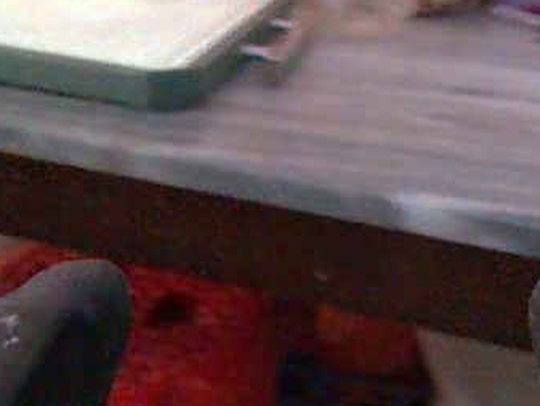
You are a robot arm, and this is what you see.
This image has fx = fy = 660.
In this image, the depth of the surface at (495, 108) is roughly 37.2 cm.
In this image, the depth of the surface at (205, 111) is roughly 33.2 cm.
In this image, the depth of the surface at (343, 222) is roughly 27.4 cm.
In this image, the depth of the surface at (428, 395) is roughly 87.0 cm.
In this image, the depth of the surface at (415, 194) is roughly 26.8 cm.
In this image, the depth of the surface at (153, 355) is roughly 52.6 cm.
